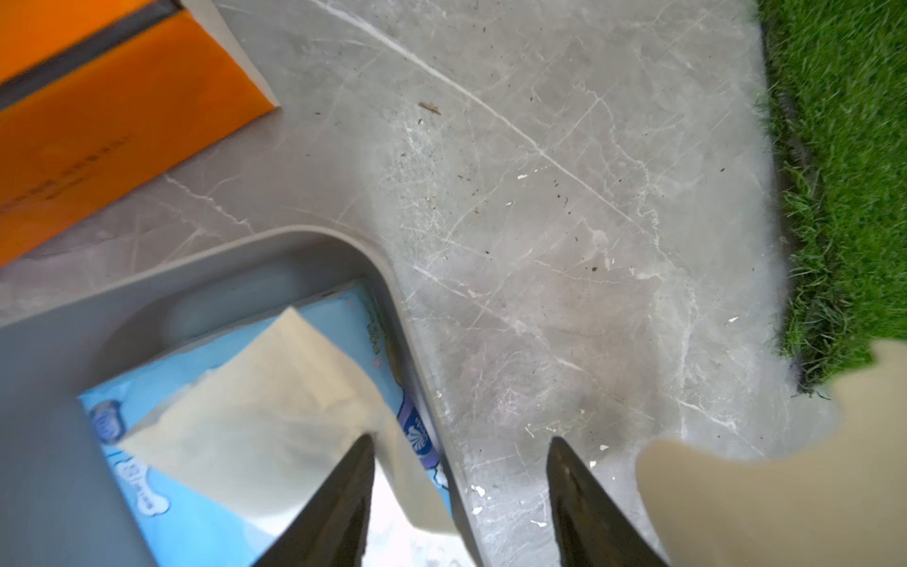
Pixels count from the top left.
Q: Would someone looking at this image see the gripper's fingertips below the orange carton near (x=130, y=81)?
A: Yes.
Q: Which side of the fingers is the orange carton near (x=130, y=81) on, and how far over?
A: Left by 3.8 inches.
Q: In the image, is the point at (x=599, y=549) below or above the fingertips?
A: Below.
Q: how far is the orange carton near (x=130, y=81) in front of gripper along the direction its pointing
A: 1.8 inches.
